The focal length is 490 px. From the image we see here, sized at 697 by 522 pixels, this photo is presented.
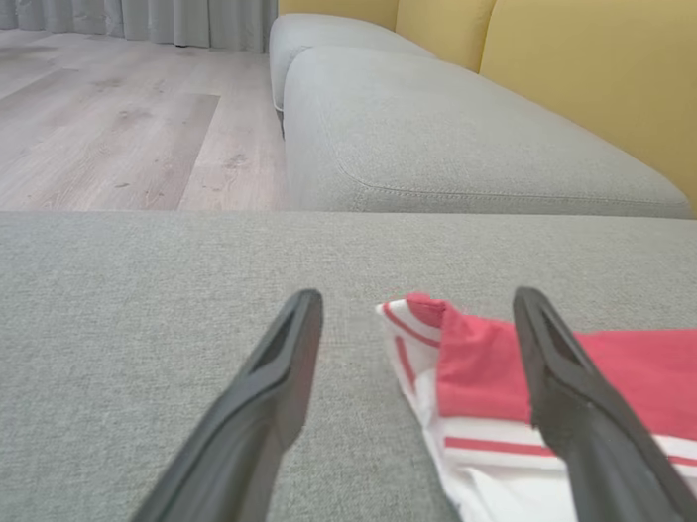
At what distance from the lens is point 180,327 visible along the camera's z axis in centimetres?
24.3

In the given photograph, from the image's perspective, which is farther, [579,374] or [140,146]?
[140,146]

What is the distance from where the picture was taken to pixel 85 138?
157.9cm

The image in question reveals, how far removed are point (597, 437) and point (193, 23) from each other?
3.69 m

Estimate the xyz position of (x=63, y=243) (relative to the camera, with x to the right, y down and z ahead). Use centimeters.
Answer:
(-17.4, -1.1, 32.1)

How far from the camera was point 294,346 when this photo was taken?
0.292ft

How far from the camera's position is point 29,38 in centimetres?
291.1

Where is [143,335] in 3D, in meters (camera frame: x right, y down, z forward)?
(-0.094, 0.035, 0.237)

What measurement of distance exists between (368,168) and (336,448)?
17.96 inches

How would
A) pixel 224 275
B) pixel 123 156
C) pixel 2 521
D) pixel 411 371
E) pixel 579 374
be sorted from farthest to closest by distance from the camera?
pixel 123 156 > pixel 224 275 > pixel 411 371 > pixel 2 521 > pixel 579 374

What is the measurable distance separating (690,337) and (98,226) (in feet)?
1.23

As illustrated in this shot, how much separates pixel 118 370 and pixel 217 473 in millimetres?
170

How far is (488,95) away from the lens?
3.200 feet

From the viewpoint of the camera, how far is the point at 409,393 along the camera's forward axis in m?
0.21

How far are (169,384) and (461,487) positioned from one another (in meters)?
0.12

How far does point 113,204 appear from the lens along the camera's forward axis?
3.951ft

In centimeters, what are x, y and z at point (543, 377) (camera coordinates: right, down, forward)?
(3.4, 2.0, 8.0)

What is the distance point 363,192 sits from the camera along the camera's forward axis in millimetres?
577

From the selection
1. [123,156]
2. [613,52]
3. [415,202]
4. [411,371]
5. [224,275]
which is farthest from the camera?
[123,156]

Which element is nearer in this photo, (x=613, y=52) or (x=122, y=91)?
(x=613, y=52)

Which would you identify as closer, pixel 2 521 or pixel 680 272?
pixel 2 521

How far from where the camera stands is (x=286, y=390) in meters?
0.08

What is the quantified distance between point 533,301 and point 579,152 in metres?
0.69
